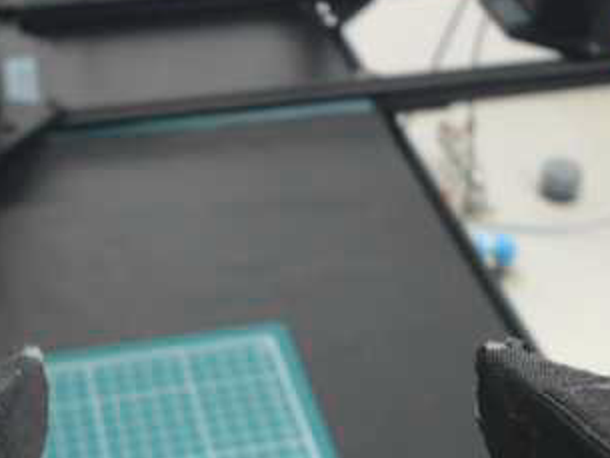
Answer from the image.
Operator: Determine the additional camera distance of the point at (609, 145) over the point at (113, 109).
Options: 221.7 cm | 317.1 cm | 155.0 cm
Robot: 155.0 cm
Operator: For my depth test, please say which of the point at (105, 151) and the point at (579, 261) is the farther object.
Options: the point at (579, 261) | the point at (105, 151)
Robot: the point at (579, 261)
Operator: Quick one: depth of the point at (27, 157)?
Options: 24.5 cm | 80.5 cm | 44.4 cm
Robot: 80.5 cm
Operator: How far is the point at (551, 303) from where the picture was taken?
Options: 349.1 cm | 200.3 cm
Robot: 200.3 cm
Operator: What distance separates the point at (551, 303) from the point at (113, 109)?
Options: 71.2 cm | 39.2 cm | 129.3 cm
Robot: 129.3 cm
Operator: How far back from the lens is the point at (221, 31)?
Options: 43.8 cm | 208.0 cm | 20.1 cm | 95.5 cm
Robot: 95.5 cm
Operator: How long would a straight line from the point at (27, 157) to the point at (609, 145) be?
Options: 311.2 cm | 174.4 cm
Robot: 174.4 cm
